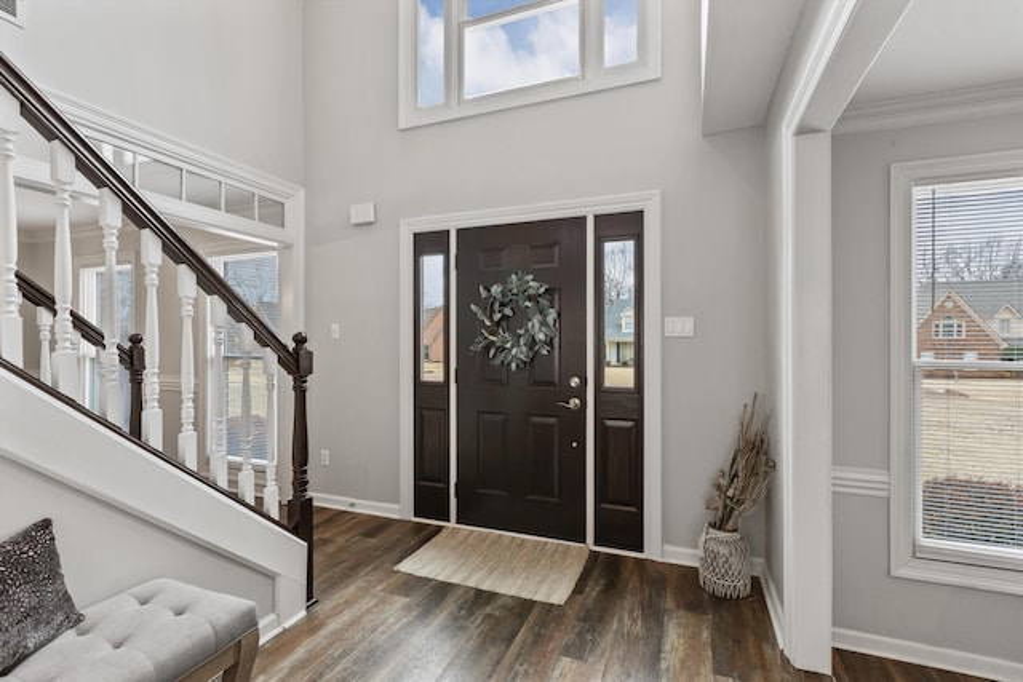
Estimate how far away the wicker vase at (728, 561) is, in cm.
246.5
